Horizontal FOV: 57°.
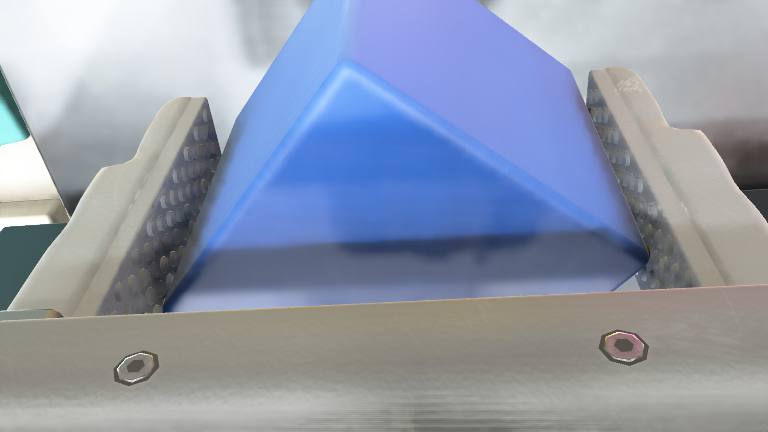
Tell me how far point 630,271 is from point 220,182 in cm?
7.8

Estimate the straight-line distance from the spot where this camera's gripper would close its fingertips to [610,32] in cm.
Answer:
7.6

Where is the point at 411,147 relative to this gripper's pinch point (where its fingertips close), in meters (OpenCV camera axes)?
(0.001, 0.012, -0.062)

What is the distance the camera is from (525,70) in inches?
5.57

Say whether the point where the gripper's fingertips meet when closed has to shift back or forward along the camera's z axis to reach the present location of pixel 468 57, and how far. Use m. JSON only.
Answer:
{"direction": "back", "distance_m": 0.038}

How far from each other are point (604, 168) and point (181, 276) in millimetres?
78

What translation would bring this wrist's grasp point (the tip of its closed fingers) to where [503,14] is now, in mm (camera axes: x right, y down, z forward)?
(30, -34, 33)

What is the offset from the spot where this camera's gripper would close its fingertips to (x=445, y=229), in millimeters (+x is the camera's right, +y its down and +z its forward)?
(6, 24, -54)

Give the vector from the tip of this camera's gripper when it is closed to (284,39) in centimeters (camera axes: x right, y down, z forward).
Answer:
(-3.2, -2.9, 3.9)

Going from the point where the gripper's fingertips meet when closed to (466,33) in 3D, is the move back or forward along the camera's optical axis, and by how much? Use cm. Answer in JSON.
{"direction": "back", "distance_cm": 2.8}

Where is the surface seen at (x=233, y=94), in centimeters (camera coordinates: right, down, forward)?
(-4.6, -3.7, 21.3)

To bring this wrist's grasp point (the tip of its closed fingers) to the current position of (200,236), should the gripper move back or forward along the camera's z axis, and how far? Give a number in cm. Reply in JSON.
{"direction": "back", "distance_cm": 3.8}

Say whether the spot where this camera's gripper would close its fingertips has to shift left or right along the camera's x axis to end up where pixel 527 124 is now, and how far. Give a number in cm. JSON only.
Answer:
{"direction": "right", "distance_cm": 2.1}

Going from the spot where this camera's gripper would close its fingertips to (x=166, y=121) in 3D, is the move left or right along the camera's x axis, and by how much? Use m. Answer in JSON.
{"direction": "left", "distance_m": 0.049}

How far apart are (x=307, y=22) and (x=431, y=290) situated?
6.5cm

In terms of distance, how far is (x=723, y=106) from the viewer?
0.691 ft

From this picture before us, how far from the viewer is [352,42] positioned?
9.8 cm

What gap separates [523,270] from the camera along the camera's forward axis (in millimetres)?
113

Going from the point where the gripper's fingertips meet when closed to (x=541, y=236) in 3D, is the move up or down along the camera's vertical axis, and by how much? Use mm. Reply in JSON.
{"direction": "down", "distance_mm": 25}

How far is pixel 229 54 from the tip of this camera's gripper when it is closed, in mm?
69
